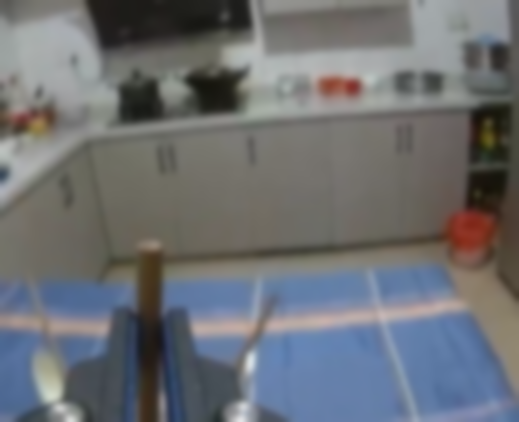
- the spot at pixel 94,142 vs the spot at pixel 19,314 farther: spot at pixel 94,142
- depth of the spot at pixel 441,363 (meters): 0.55
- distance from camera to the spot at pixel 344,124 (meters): 2.26
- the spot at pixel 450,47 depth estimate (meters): 2.65
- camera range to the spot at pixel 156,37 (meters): 2.47
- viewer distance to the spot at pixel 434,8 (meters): 2.56
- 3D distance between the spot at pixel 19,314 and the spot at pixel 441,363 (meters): 0.65
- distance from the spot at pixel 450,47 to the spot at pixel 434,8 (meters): 0.26
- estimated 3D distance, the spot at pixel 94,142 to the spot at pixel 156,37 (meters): 0.73
